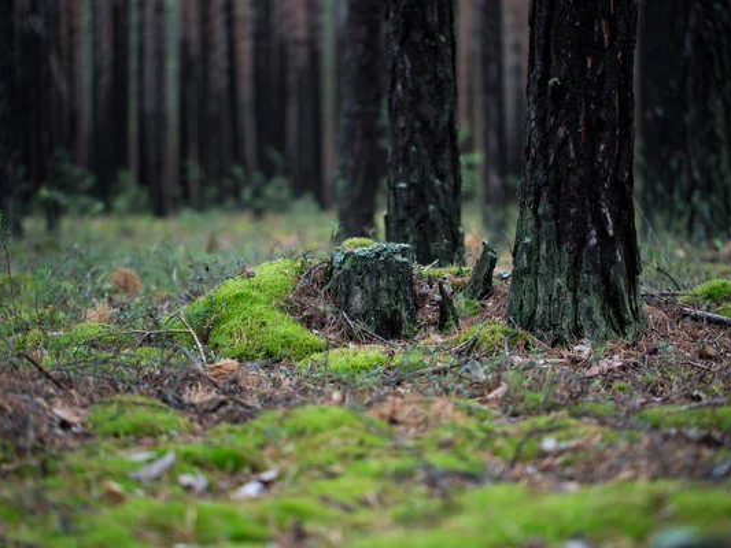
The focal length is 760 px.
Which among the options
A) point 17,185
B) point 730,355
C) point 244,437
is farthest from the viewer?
point 17,185

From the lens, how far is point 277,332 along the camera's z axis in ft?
16.3

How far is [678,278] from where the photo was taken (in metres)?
6.34

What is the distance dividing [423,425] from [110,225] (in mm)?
13226

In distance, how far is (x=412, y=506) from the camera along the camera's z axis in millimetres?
2660

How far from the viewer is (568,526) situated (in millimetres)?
2312

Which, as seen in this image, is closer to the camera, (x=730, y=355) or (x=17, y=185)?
(x=730, y=355)

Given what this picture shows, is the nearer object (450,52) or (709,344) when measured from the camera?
(709,344)

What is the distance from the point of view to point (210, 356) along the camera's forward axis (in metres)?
4.82

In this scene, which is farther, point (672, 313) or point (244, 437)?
point (672, 313)

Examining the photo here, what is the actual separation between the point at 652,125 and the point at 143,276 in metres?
7.07

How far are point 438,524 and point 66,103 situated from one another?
25782 mm

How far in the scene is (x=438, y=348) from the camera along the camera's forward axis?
15.4 feet

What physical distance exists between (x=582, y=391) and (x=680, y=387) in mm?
563

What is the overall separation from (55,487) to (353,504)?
1134mm

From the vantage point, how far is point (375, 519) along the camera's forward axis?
2.57 meters

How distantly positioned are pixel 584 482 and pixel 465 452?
21.7 inches

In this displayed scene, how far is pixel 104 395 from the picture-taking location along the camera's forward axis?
153 inches

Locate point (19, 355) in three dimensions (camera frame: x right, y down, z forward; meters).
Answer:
(-1.86, 0.44, 4.13)

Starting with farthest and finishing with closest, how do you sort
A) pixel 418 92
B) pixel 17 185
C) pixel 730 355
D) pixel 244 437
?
pixel 17 185 → pixel 418 92 → pixel 730 355 → pixel 244 437

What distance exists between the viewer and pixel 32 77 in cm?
1541

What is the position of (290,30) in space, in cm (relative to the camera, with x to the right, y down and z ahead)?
(-240, -774, 2431)

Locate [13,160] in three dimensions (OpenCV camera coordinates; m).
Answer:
(-5.43, -1.74, 11.86)
